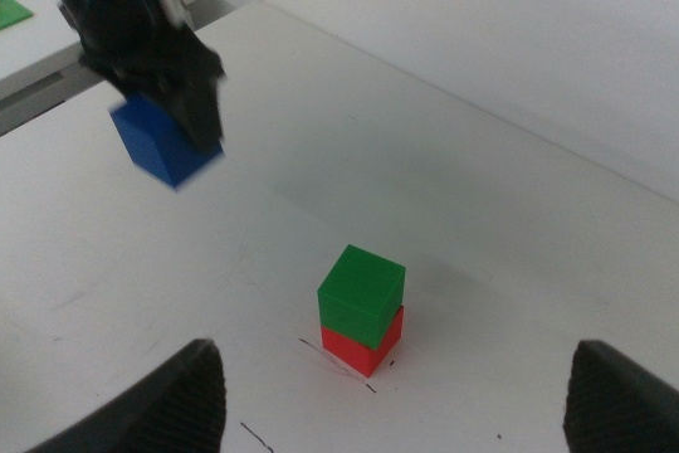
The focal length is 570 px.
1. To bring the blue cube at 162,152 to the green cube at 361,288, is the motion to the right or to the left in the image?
right
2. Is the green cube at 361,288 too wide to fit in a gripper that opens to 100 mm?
No
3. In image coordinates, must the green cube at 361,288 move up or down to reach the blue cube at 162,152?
up
